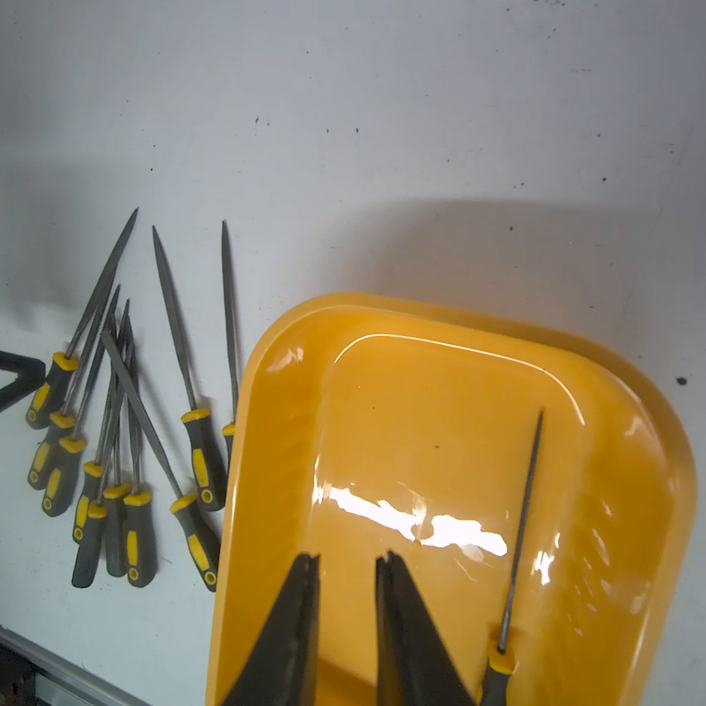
From the viewpoint of this photo, the storage box at x=413, y=428 is 21.2 cm away.
Relative to my fingers, the storage box at x=413, y=428 is on my right.
